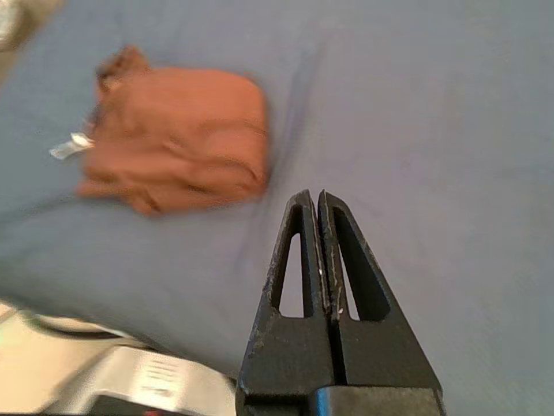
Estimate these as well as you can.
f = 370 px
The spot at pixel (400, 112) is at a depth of 54.2cm.
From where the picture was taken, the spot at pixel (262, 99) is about 55.4cm away.
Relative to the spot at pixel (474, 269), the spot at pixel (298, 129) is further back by 10.1cm.
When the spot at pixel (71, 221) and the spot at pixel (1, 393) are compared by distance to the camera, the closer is the spot at pixel (71, 221).
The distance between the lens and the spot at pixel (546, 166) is 48.7cm.
